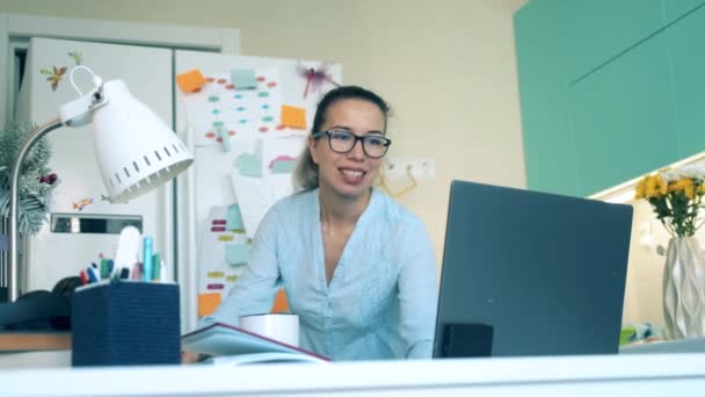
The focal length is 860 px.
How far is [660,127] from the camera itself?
2.88 meters

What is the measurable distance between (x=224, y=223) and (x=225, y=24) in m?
0.95

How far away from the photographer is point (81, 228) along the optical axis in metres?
2.85

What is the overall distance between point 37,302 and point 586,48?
2595 millimetres

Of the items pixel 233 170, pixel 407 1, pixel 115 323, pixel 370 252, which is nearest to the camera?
pixel 115 323

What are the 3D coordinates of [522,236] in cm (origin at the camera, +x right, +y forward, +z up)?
(24, 122, -5)

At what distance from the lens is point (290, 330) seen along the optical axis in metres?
1.15

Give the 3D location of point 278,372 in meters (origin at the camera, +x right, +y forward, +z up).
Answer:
(-0.06, 0.73, -0.15)

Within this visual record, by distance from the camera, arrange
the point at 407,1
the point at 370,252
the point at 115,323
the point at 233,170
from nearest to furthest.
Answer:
the point at 115,323, the point at 370,252, the point at 233,170, the point at 407,1

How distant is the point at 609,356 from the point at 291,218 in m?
1.33

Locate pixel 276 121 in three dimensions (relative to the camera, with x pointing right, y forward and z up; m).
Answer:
(-0.28, 3.16, 0.28)

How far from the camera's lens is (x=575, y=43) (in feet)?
11.0

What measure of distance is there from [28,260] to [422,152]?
5.44 feet

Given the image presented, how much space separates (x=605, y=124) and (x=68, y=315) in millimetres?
2410

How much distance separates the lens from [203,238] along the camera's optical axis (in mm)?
2990

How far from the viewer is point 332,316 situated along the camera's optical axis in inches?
78.6

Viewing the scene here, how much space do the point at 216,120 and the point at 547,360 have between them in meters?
2.43

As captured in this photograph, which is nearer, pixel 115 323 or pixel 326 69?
pixel 115 323

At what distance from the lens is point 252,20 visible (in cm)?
357

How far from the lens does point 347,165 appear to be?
1949mm

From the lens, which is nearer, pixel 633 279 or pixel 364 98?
pixel 364 98

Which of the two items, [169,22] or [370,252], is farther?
[169,22]

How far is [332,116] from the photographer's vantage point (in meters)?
2.05
